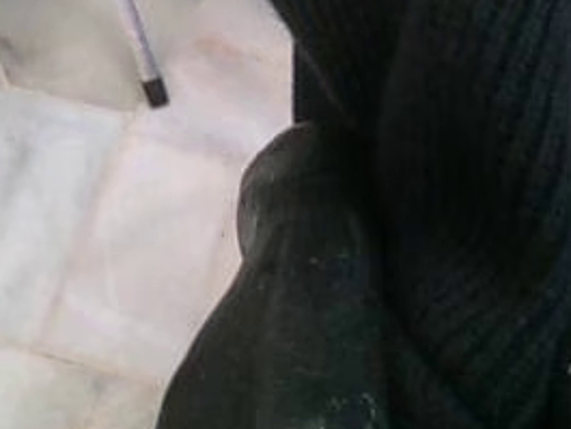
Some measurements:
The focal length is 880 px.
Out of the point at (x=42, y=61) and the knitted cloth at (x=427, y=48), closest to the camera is the knitted cloth at (x=427, y=48).
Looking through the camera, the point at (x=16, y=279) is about 92.1 centimetres away.
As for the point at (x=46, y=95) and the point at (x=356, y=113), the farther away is the point at (x=46, y=95).
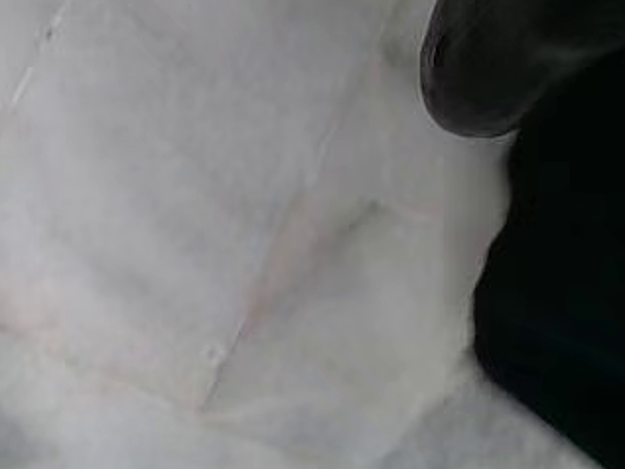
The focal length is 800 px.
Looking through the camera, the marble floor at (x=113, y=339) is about 68.0 centimetres away.
